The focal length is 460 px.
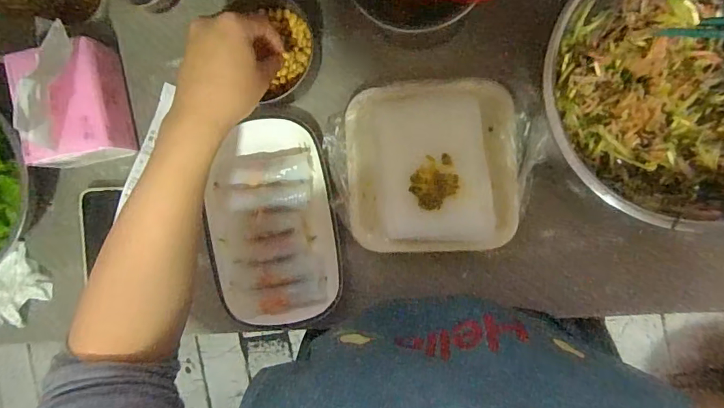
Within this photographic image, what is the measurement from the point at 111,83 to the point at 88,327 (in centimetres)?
25.8

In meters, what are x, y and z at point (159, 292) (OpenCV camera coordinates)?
(-0.148, 0.065, 0.339)

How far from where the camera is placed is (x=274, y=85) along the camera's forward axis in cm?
44.1

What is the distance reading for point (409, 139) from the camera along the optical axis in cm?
39.0

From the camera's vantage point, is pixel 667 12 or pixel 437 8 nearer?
pixel 667 12

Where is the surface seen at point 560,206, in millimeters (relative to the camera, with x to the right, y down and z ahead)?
(185, 3, 432)

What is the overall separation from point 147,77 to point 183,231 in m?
0.228

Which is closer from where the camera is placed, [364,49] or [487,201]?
[487,201]

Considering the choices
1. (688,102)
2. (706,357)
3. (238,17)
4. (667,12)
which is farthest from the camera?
(706,357)

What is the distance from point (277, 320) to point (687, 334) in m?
1.218

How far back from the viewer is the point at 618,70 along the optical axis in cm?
39.5

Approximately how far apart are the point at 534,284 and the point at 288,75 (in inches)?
12.07

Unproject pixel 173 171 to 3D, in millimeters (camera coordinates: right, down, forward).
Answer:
(-134, -23, 330)

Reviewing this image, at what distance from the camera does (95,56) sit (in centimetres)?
44.4

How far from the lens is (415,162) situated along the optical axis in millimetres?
390

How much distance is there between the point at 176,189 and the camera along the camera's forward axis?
334 mm

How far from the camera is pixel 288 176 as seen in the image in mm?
451

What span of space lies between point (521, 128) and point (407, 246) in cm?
14.7

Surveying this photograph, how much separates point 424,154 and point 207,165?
6.82 inches

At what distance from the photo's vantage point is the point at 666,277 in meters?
0.419

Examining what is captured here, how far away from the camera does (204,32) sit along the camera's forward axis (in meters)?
0.348

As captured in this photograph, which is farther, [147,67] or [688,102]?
[147,67]

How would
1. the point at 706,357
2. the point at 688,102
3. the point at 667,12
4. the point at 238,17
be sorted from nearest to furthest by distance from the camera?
the point at 667,12 < the point at 238,17 < the point at 688,102 < the point at 706,357
